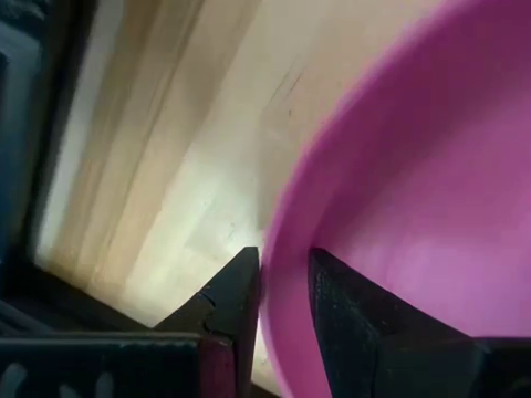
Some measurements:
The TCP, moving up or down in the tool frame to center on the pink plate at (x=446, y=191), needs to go 24 millimeters up.
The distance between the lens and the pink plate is 100 millimeters.
